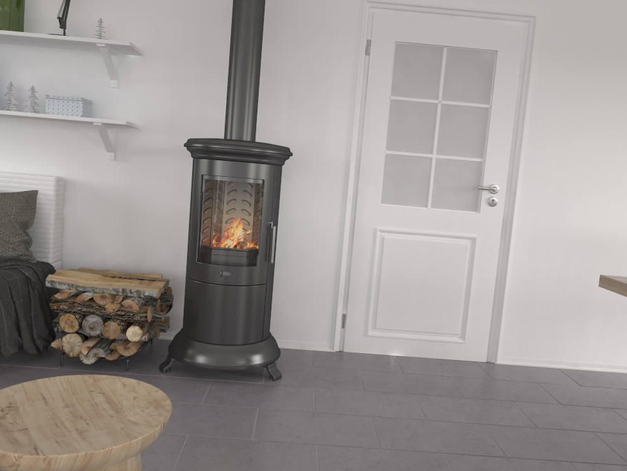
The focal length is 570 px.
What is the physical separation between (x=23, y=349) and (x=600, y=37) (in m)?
3.59

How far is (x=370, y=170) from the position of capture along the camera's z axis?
11.0 feet

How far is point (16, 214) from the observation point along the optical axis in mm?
2994

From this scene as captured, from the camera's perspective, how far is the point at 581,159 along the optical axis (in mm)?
3355

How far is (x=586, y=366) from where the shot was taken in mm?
3486

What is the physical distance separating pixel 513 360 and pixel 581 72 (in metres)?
1.75

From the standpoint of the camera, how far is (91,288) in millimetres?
2801

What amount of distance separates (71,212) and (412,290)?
207 centimetres

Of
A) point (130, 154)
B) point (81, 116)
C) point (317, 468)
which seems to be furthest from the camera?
point (130, 154)

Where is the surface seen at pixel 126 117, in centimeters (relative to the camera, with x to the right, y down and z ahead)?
(-108, -68, 328)

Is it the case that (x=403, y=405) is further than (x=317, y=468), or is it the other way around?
(x=403, y=405)

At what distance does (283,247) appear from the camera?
133 inches

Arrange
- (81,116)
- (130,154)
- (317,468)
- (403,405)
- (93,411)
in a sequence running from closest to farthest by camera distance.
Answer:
(93,411), (317,468), (403,405), (81,116), (130,154)

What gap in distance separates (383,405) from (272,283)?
2.73 feet

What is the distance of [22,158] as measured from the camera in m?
3.29

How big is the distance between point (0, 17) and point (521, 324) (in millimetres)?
5740

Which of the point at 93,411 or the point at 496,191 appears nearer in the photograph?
the point at 93,411

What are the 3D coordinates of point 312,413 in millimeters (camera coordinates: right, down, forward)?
(-6, 787, 2523)

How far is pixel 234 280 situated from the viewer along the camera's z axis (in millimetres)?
2784

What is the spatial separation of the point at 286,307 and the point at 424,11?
1.90 m

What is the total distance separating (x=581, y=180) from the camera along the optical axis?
3.37 m

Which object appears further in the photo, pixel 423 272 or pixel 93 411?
pixel 423 272

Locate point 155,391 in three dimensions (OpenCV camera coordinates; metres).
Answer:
(-0.39, 0.39, 1.42)
